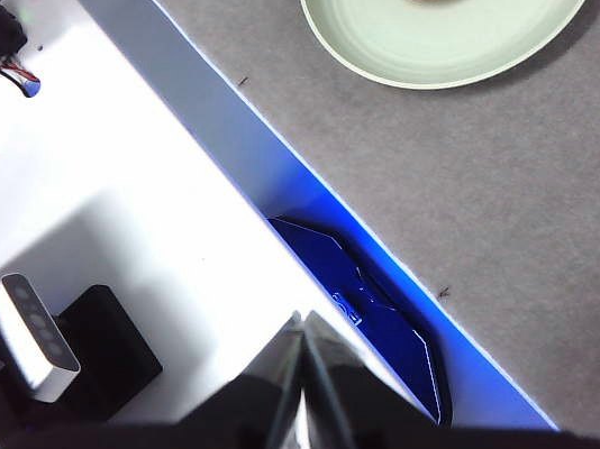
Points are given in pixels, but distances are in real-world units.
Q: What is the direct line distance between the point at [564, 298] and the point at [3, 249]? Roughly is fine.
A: 43 centimetres.
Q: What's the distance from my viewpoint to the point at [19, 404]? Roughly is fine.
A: 26 centimetres.
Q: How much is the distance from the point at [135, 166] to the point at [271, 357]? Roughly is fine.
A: 33 centimetres.
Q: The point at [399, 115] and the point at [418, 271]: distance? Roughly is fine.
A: 11 centimetres.
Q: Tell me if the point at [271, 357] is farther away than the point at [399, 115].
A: No.
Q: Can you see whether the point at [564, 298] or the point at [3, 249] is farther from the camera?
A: The point at [3, 249].
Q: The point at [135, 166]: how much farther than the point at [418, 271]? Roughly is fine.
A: 7 centimetres.
